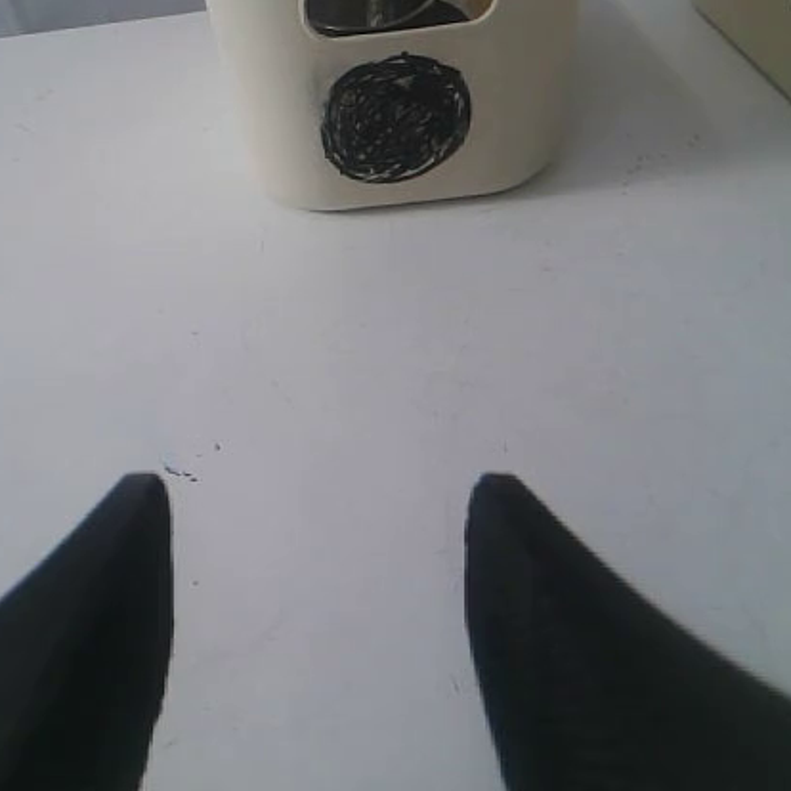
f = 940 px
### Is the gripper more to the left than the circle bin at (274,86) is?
nope

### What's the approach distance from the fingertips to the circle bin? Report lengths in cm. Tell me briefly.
28.3 cm.

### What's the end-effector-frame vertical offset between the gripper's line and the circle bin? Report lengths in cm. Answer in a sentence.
The circle bin is 1.6 cm up.

